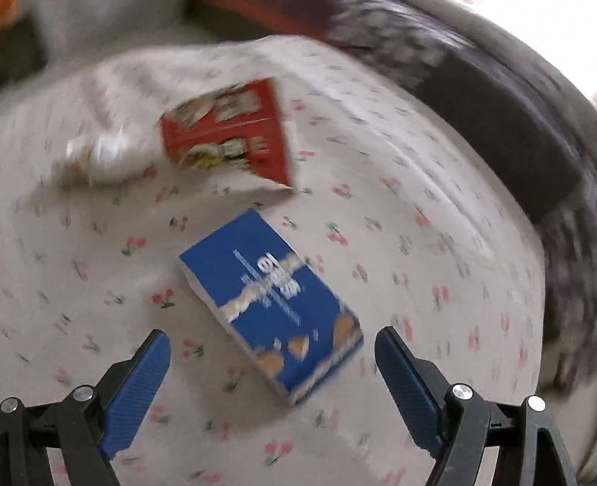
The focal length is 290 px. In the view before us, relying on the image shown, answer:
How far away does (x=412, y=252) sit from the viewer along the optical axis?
0.209 meters

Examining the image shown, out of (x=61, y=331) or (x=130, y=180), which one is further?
(x=130, y=180)

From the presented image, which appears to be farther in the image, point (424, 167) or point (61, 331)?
point (424, 167)

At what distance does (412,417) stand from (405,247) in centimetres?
15.0

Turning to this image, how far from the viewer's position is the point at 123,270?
0.162 meters

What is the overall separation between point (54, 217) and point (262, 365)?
18.9 centimetres

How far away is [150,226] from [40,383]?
0.435 ft

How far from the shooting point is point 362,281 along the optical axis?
19.1 centimetres

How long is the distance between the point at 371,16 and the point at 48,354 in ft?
1.979

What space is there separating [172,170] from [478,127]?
384 millimetres

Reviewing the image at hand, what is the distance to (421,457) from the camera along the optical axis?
13.6 centimetres

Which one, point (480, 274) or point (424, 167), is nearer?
point (480, 274)

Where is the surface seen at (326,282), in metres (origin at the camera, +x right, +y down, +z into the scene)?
(0.018, 0.025, 0.185)

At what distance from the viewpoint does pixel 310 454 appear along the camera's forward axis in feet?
0.431

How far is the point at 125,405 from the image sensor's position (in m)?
0.065

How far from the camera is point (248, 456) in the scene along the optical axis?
4.93 inches

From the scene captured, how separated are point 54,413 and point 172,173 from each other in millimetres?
189

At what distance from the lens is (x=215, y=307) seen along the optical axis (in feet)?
0.487

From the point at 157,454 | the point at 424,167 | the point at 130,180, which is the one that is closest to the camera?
the point at 157,454

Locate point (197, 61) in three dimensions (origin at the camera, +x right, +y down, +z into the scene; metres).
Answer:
(-0.119, -0.228, 0.298)

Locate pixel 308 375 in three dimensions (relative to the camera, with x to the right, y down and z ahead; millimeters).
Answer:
(6, 67, 139)

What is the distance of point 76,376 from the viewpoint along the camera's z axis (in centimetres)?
12.1

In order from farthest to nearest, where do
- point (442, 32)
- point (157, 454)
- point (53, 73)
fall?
point (53, 73) > point (442, 32) > point (157, 454)
